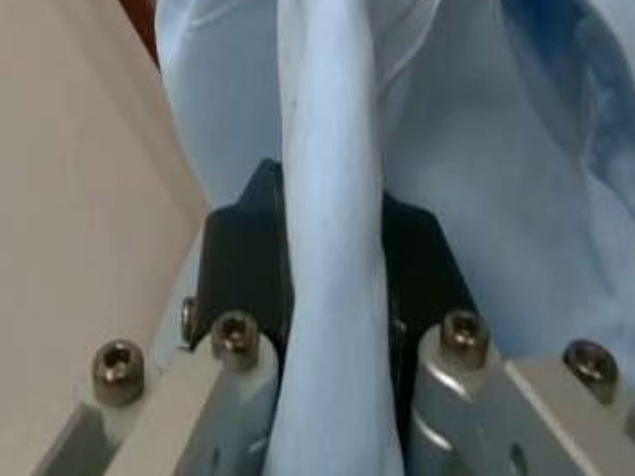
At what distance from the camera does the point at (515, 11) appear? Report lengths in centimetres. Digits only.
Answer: 15.1
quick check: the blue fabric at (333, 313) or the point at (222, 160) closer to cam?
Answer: blue fabric at (333, 313)
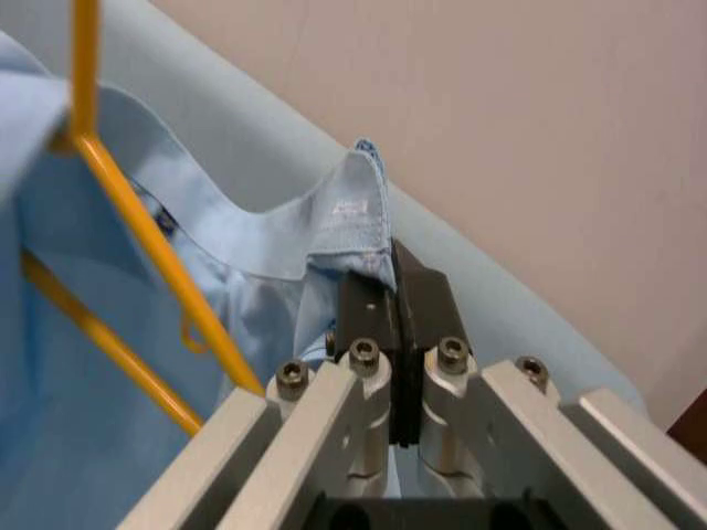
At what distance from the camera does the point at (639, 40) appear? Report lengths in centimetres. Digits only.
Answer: 46.3
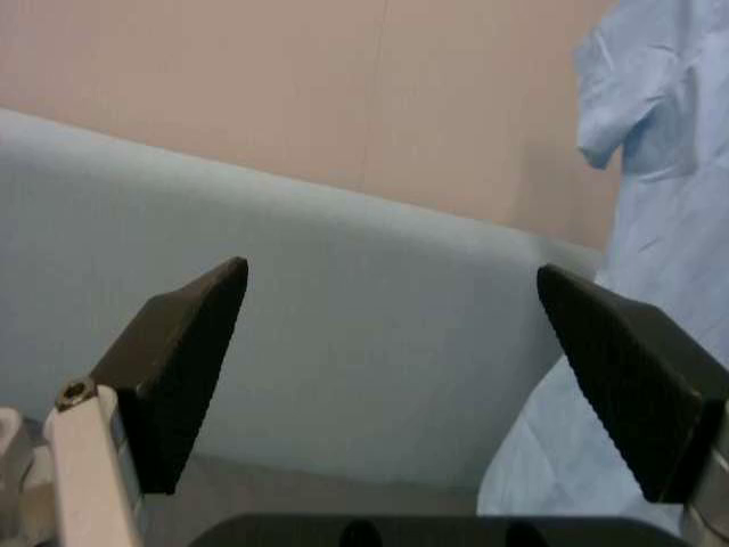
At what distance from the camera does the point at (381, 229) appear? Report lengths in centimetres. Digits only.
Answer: 29.9
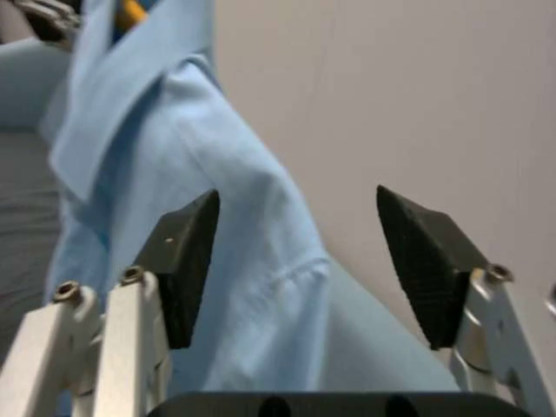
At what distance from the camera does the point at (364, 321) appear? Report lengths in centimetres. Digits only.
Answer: 60.7
